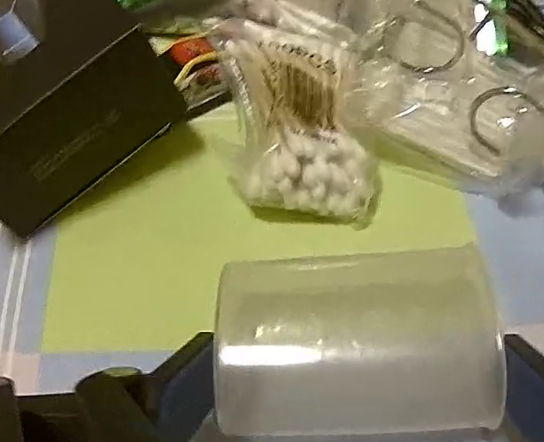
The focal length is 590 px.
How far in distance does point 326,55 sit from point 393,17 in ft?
0.112

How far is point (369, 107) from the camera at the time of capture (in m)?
0.207

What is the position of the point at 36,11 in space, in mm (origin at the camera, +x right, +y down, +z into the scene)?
(-88, -74, 196)

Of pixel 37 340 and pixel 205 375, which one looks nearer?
pixel 205 375

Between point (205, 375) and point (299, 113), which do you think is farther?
point (299, 113)

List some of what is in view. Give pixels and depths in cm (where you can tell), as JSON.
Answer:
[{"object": "clear plastic cup", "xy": [358, 340]}, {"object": "black box", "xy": [43, 78], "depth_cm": 17.7}]

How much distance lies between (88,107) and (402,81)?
4.39 inches

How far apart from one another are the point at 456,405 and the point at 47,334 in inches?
5.03

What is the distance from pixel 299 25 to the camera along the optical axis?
9.32 inches

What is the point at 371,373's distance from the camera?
134 mm

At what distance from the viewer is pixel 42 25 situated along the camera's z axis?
19.1 centimetres

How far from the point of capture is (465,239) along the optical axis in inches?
7.62

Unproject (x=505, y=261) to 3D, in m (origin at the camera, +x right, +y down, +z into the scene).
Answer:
(0.077, 0.014, 0.187)

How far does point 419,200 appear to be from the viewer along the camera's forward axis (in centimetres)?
20.4

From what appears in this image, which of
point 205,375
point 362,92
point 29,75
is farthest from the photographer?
point 362,92

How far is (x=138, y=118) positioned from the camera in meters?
0.198

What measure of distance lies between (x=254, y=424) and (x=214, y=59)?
144 millimetres

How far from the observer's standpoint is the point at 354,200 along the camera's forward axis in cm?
19.6
